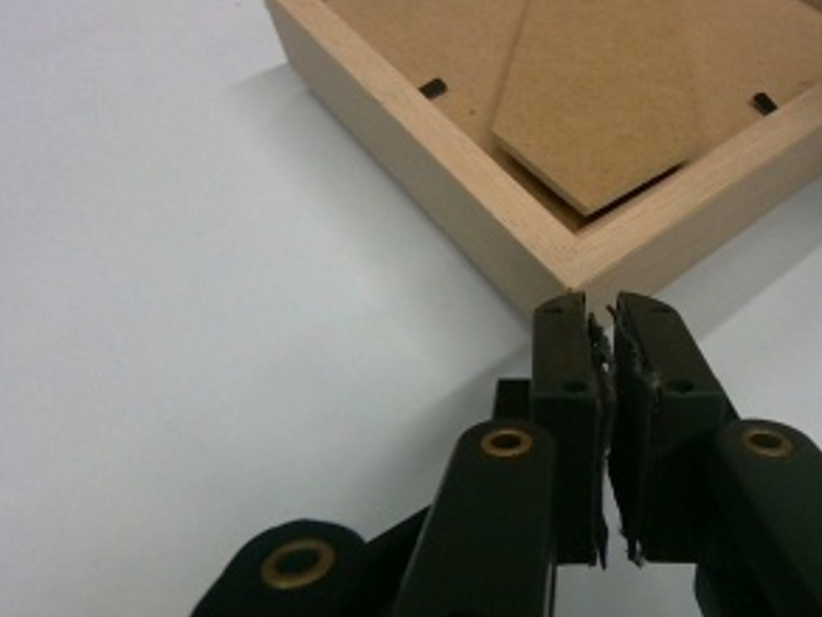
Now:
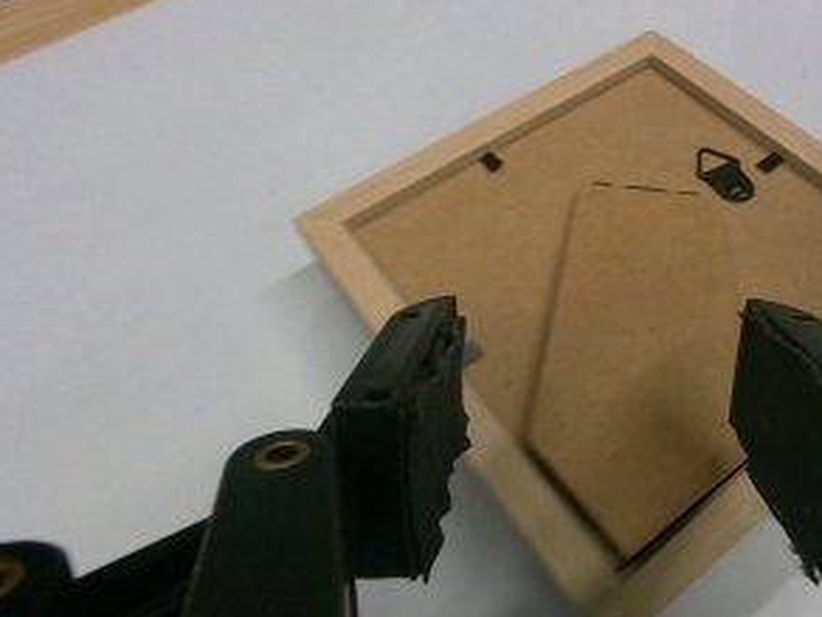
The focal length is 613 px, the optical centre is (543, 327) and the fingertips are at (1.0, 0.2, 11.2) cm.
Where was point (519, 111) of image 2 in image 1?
out of view
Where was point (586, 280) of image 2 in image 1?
[547, 28]
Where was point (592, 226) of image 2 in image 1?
out of view
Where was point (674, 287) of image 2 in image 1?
[629, 35]
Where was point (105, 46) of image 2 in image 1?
out of view
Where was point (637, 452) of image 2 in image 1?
[595, 141]
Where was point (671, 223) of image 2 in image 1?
out of view
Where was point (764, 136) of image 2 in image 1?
out of view
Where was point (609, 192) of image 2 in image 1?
out of view
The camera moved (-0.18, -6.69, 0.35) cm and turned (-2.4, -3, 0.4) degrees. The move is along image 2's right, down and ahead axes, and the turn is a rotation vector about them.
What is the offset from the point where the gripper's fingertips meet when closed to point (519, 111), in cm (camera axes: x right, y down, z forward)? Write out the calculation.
Same point in image 1: out of view, so can't triangulate
Depth by eye ≈ 16.8 cm
Right of the camera = (x - centre x) * depth / focal length = (519 - 543) * 16.8 / 613 = -0.7 cm
Down from the camera = (y - centre y) * depth / focal length = (111 - 327) * 16.8 / 613 = -5.9 cm
Offset = (right, down, depth) - fingertips = (-0.7, -5.9, 16.8) - (1.0, 0.2, 11.2) = (-1.7, -6.1, 5.6) cm
Would closing now pinch that exact spot? no
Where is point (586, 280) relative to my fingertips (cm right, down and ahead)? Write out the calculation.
Same point in image 1: (547, 28)
Lens distortion: small
Corrected for the turn = (547, 28) rotated by (2.4, 3, -0.4) degrees = (577, -5)
Disparity in y = -5 - 280 = -285 px
Pixels from centre = -5 - 327 = -332 px
Depth = (focal length * move down - pixels from centre * move ahead) / disparity = (613 * (-6.69) - (-332) * 0.35) / (-285) = (-4100.97 - (-116.2)) / (-285) = -3984.77 / (-285) = 14.0 cm
Right of the camera = (x - centre x) * depth / focal length = (586 - 543) * 14.0 / 613 = 1.0 cm
Down from the camera = (y - centre y) * depth / focal length = (280 - 327) * 14.0 / 613 = -1.1 cm
Offset = (right, down, depth) - fingertips = (1.0, -1.1, 14.0) - (1.0, 0.2, 11.2) = (0.0, -1.3, 2.8) cm
Would closing now pinch that exact spot? no
